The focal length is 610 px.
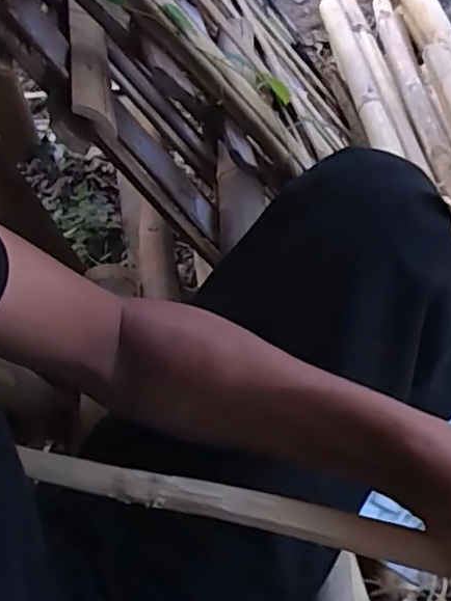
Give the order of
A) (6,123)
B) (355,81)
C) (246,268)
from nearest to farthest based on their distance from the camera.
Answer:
(246,268) < (355,81) < (6,123)

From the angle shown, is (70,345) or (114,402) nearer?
(70,345)

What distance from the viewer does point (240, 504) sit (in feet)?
1.14

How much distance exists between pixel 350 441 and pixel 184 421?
0.10 m

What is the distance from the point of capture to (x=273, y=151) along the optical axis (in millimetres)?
651

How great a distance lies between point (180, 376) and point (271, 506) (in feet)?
0.29

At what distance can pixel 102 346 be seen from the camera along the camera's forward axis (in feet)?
1.21

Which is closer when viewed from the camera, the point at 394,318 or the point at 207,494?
the point at 207,494

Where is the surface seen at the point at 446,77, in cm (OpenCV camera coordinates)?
(39.1, -39.6, 107.0)

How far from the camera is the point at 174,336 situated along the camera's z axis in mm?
370

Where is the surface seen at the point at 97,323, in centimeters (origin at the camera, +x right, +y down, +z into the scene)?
(-7.5, 1.3, 35.9)

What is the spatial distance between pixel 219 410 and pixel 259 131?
37.1 centimetres

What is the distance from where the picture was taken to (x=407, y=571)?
0.69 meters

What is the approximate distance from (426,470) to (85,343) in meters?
0.19

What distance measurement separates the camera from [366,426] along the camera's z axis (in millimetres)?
311

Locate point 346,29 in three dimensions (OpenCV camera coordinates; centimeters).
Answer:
(25.6, -57.3, 126.9)

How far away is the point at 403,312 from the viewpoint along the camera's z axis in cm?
41.1

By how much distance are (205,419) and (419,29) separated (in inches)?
56.68

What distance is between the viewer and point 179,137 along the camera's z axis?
0.75 meters

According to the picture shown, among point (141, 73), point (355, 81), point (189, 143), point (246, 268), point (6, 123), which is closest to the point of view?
point (246, 268)

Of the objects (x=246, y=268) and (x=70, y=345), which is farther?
(x=246, y=268)

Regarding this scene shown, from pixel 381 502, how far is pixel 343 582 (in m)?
0.26

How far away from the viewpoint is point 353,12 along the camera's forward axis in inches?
52.50
